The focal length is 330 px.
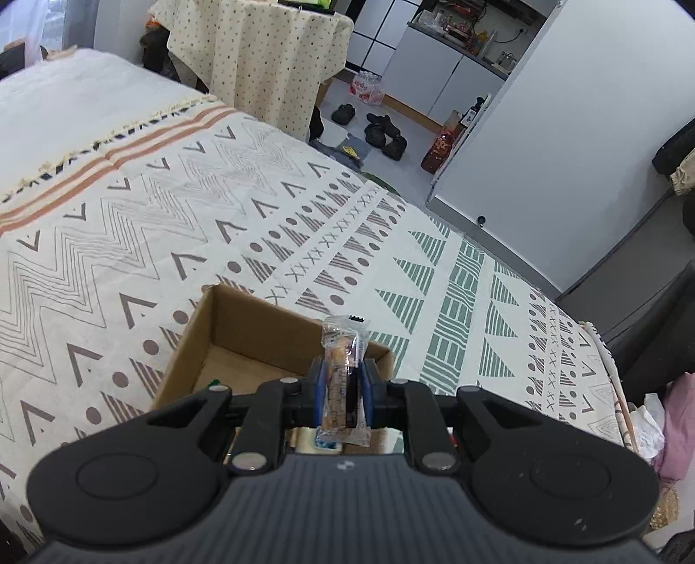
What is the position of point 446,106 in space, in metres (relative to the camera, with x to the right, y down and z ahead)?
(0.799, -1.428, 2.143)

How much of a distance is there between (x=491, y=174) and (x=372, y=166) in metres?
0.602

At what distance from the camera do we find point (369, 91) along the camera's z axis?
2.093 m

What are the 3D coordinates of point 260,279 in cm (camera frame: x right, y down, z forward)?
(-9.7, -1.1, 36.6)

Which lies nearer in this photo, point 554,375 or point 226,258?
point 226,258

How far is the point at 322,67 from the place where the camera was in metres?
0.721

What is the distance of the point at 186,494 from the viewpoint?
0.149 ft

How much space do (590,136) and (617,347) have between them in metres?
0.981

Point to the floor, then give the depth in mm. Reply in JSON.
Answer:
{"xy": [407, 172], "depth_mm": 1671}

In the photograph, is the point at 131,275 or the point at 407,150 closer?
the point at 131,275

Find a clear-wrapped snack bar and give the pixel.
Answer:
[343, 369]

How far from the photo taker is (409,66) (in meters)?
2.052

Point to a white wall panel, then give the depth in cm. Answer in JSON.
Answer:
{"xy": [565, 130], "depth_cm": 101.1}

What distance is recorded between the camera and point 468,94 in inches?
78.61

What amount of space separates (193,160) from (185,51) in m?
0.415

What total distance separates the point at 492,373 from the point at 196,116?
2.297 ft

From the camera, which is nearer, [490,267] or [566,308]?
[490,267]

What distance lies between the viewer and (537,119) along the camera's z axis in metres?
1.049

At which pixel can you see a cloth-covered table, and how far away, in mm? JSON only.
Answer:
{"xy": [256, 65], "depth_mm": 633}

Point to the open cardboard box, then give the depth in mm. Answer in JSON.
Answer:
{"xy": [243, 321], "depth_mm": 249}

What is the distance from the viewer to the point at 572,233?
4.173ft

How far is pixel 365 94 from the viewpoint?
2.111 m
